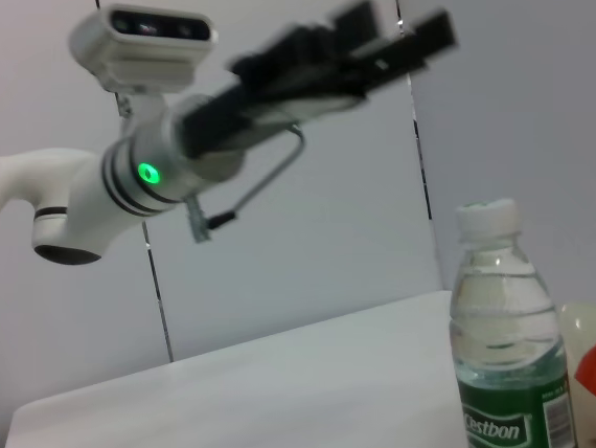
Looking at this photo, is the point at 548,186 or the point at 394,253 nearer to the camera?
the point at 548,186

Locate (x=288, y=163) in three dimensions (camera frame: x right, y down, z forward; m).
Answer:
(-0.014, -0.083, 0.870)

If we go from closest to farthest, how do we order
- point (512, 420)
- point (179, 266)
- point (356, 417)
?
point (512, 420), point (356, 417), point (179, 266)

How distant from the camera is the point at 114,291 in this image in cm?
81.5

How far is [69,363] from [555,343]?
63.3 centimetres

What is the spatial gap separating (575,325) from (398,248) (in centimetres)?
38.9

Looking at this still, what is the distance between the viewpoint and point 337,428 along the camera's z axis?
0.525 meters

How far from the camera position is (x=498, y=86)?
2.488 feet

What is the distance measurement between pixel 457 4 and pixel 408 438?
1.801 ft

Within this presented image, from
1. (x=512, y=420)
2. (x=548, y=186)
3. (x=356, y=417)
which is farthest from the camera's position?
(x=548, y=186)

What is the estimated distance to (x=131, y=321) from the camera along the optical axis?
82.3 cm

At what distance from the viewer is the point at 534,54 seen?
0.694 metres

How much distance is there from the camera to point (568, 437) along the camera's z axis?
13.27 inches

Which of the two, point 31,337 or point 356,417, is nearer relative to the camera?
point 356,417

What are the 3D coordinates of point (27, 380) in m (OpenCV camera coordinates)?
(-0.330, 0.191, 0.776)

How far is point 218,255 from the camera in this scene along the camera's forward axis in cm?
85.5

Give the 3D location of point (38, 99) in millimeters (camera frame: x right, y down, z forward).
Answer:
(-313, -149, 769)

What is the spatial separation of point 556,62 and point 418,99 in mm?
265

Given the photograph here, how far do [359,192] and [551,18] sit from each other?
0.342 meters

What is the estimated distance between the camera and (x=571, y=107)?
26.05 inches

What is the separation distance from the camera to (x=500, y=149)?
0.776 m

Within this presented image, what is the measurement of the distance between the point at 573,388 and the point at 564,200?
1.056 ft

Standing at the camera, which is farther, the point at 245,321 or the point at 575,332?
the point at 245,321
